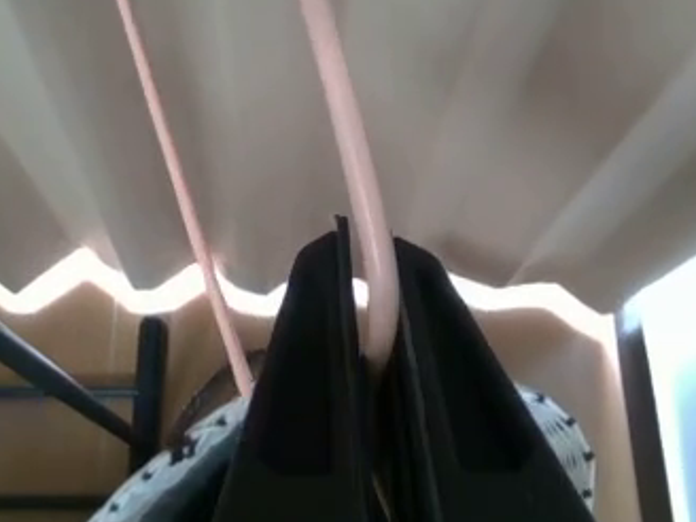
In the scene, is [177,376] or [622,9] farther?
[177,376]

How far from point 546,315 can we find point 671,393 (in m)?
0.232

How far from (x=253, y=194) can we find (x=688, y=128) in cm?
47.7

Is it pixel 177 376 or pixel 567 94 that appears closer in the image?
pixel 567 94

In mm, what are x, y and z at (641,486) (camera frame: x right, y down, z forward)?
(458, 353, 1073)

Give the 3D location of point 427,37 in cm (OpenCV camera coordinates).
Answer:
(6.6, -18.7, 58.5)

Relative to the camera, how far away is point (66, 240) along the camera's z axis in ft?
3.369

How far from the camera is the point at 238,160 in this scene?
0.752m

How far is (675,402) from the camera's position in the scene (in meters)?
1.006

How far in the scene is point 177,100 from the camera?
65.5 centimetres

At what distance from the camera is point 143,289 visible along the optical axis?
3.544ft

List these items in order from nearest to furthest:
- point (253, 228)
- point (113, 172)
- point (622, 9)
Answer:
point (622, 9), point (113, 172), point (253, 228)

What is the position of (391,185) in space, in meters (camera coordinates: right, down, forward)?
(0.051, -0.089, 0.823)

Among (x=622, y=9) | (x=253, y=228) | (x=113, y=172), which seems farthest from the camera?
(x=253, y=228)

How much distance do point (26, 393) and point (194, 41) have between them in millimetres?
706

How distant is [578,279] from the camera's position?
3.490 ft

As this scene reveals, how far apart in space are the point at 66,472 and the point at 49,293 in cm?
28.6

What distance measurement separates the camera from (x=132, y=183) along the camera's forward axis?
76.7cm

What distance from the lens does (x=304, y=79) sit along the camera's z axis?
628 mm

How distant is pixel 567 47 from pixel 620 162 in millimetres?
224

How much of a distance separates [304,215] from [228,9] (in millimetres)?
366

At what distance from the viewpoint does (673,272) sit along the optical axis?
37.32 inches

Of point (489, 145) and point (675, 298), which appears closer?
point (489, 145)
